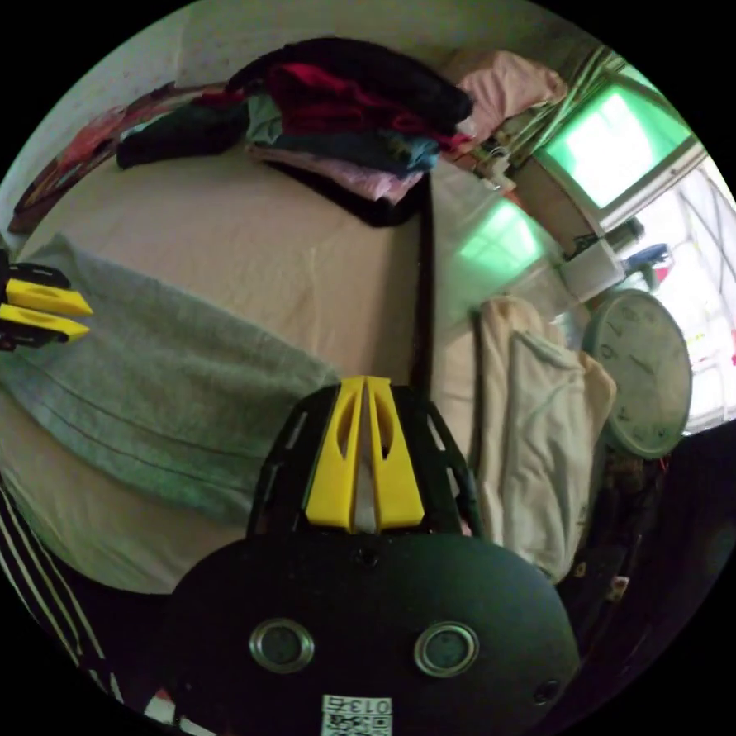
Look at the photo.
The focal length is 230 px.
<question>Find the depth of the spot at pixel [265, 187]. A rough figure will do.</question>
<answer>421 millimeters</answer>
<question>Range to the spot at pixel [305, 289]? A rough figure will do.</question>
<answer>381 millimeters</answer>
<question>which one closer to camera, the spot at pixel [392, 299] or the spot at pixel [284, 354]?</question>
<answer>The spot at pixel [284, 354]</answer>
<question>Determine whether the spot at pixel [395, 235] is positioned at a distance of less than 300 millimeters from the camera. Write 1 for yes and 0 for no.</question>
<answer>0</answer>
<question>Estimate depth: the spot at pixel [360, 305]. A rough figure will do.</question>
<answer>406 millimeters</answer>
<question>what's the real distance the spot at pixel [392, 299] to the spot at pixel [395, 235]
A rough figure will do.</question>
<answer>186 millimeters</answer>
